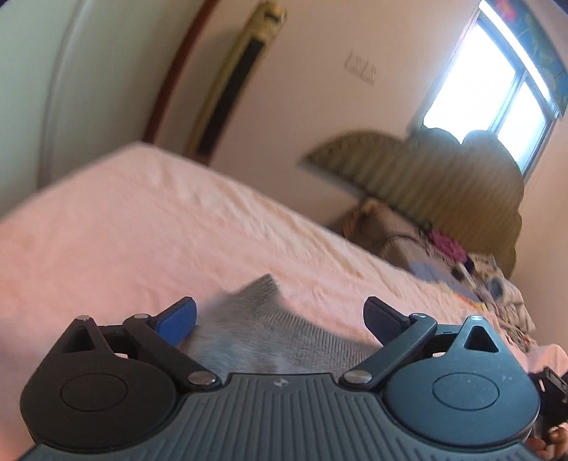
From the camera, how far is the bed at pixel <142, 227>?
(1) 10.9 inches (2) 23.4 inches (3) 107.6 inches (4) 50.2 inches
1
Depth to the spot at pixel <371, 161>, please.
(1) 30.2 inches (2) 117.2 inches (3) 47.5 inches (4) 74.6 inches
3
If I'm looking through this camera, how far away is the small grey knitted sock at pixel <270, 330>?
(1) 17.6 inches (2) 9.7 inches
2
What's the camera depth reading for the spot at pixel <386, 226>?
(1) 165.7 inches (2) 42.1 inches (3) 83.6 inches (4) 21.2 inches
2
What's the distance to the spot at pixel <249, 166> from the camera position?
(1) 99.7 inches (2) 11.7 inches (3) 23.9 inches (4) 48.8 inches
4
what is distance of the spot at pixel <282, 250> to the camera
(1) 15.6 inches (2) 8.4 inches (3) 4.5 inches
1
